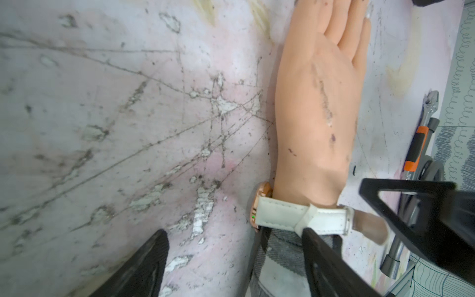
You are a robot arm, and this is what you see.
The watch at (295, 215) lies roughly 4.2 centimeters from the fingertips.
